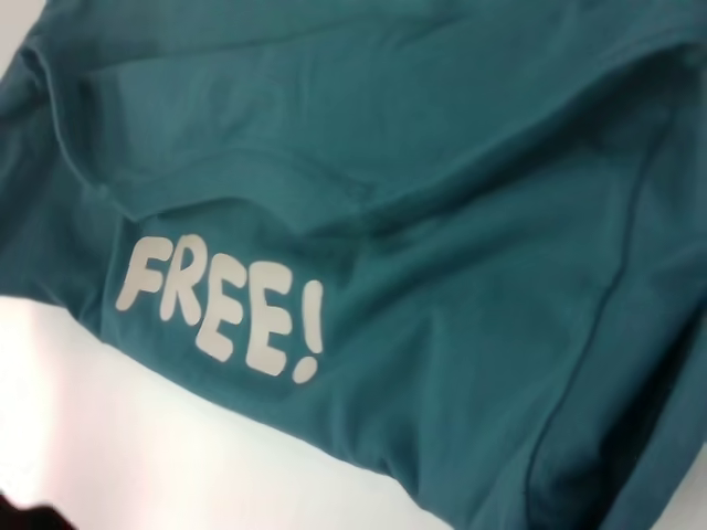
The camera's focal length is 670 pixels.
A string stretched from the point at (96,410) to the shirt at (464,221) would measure 278 mm.
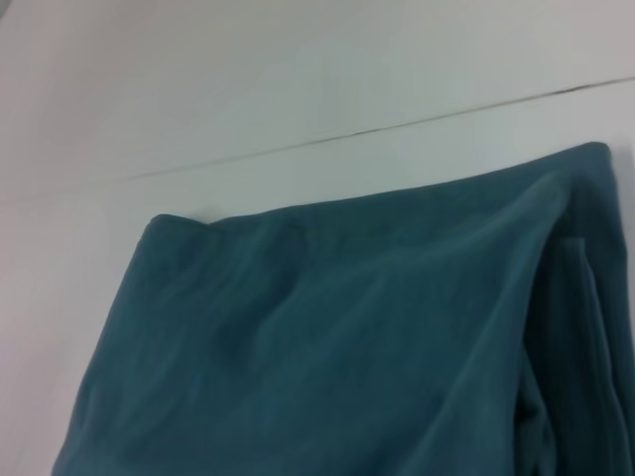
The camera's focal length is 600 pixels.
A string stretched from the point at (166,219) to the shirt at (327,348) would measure 158 mm.
